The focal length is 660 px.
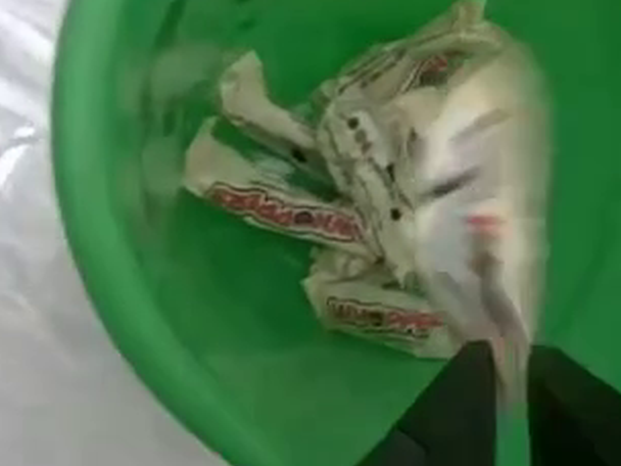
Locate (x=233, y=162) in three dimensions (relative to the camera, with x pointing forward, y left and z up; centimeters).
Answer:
(24.4, 2.5, 2.5)

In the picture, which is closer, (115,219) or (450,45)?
(115,219)

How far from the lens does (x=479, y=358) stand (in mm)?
92

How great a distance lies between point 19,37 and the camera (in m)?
0.254

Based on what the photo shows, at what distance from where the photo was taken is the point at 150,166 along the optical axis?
0.168 meters

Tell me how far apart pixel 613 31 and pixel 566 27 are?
16 mm

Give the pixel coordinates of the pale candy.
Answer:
[497,334]

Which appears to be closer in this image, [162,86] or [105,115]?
[105,115]

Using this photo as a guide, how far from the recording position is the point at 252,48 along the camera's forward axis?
0.234 m

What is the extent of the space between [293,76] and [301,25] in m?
0.023

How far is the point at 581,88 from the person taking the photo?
0.689ft

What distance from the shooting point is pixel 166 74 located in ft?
0.573

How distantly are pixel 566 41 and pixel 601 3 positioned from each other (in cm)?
2.0

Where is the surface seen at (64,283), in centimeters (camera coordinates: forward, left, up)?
(25.9, 8.5, -1.8)

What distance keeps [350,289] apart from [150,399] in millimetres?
88

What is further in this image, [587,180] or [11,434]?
[11,434]

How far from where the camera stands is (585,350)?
0.193m

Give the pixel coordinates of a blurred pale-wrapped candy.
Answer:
(479,215)

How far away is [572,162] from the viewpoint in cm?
22.2
